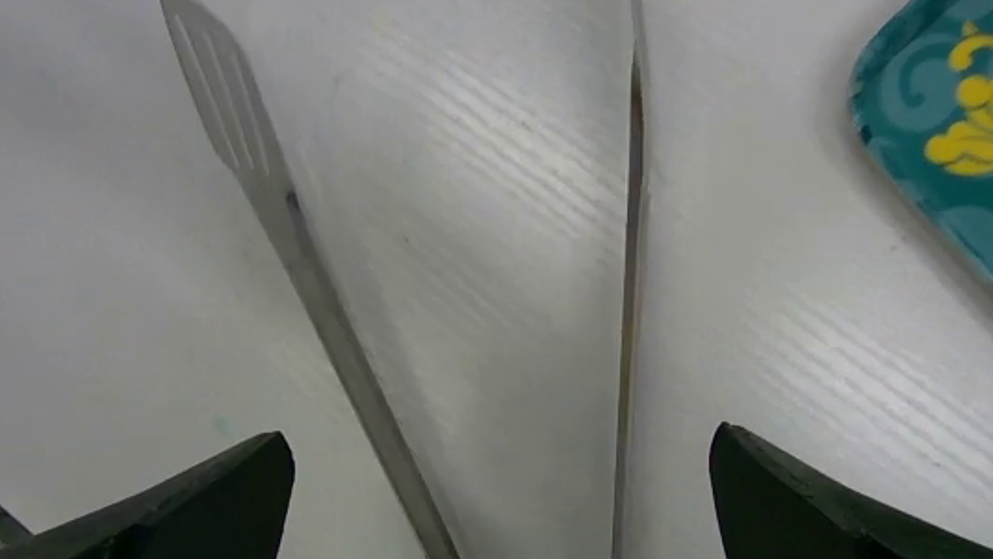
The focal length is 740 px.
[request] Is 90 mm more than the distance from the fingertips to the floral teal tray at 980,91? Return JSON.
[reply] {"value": false}
